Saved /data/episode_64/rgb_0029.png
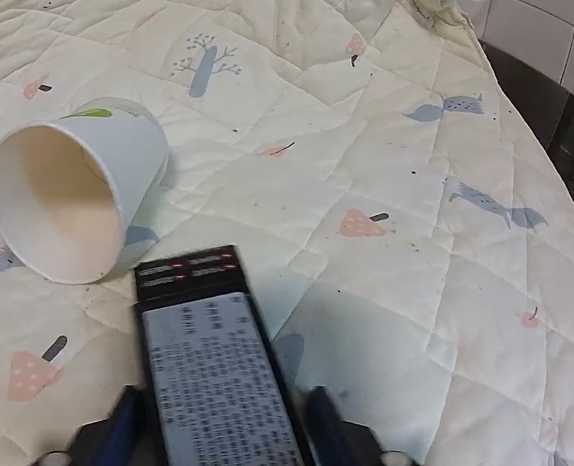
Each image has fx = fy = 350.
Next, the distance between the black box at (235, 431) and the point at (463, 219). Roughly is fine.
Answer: The direct distance between the black box at (235, 431) and the point at (463, 219) works out to 0.19 m.
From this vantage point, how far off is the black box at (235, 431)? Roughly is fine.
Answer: From where the picture was taken, the black box at (235, 431) is about 0.09 m away.
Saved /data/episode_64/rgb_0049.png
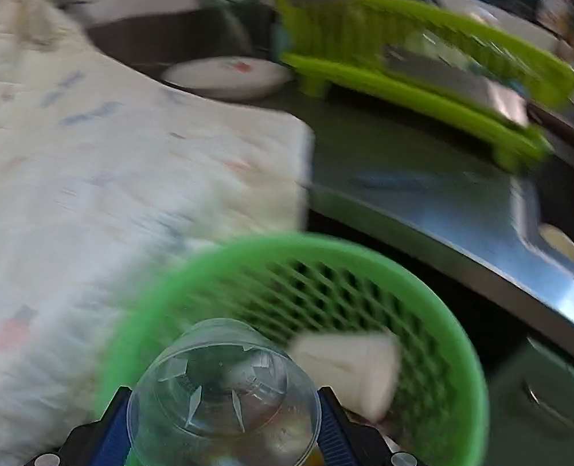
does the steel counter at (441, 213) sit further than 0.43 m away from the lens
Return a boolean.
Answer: False
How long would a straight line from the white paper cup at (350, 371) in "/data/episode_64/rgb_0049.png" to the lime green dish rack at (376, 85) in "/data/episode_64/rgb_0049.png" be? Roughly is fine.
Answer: distance from the white paper cup at (350, 371) in "/data/episode_64/rgb_0049.png" to the lime green dish rack at (376, 85) in "/data/episode_64/rgb_0049.png" is roughly 0.36 m
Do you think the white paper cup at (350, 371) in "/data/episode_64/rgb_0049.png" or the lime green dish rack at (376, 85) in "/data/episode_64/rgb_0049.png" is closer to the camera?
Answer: When the white paper cup at (350, 371) in "/data/episode_64/rgb_0049.png" and the lime green dish rack at (376, 85) in "/data/episode_64/rgb_0049.png" are compared by distance to the camera, the closer is the white paper cup.
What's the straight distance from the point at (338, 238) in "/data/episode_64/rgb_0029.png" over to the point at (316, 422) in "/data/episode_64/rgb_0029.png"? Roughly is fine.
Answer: Going straight from the point at (338, 238) in "/data/episode_64/rgb_0029.png" to the point at (316, 422) in "/data/episode_64/rgb_0029.png" covers 0.10 m.
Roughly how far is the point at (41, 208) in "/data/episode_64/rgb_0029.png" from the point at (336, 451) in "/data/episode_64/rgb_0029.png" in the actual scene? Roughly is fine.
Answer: The distance separating the point at (41, 208) in "/data/episode_64/rgb_0029.png" and the point at (336, 451) in "/data/episode_64/rgb_0029.png" is roughly 0.16 m.
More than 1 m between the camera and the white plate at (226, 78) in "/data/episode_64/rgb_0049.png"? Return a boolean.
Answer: False
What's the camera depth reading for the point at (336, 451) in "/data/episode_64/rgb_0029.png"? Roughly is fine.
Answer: The range from the camera to the point at (336, 451) in "/data/episode_64/rgb_0029.png" is 0.08 m.
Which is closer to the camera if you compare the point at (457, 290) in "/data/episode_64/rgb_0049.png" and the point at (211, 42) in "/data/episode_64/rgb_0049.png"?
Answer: Of the point at (457, 290) in "/data/episode_64/rgb_0049.png" and the point at (211, 42) in "/data/episode_64/rgb_0049.png", the one in front from the camera's view is the point at (457, 290) in "/data/episode_64/rgb_0049.png".
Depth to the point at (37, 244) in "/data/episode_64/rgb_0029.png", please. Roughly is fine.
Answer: The point at (37, 244) in "/data/episode_64/rgb_0029.png" appears at a camera distance of 0.14 m.
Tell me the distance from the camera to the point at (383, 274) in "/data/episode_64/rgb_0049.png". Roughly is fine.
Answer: Looking through the camera, the point at (383, 274) in "/data/episode_64/rgb_0049.png" is about 0.29 m away.
